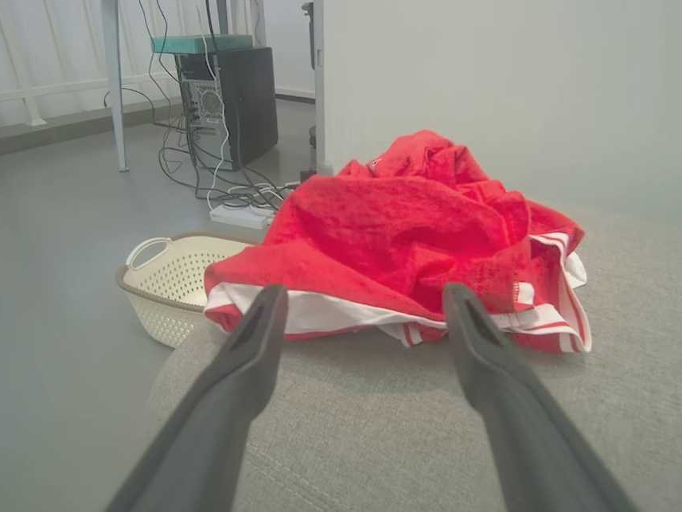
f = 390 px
What's the camera's distance to point x=484, y=160?
Answer: 79.2 centimetres
Check if point x=341, y=252 is closer to camera than point x=103, y=104. (Y/N)
Answer: Y
Need depth of point x=56, y=126 from the camera.
Answer: 172.7 centimetres
If you stretched a string from point x=484, y=160 straight to point x=56, y=126, how long would it be?
Answer: 179.5 centimetres
Is point x=471, y=119 nearer to the point the photo was taken from than point x=640, y=431? (Y/N)
Answer: N
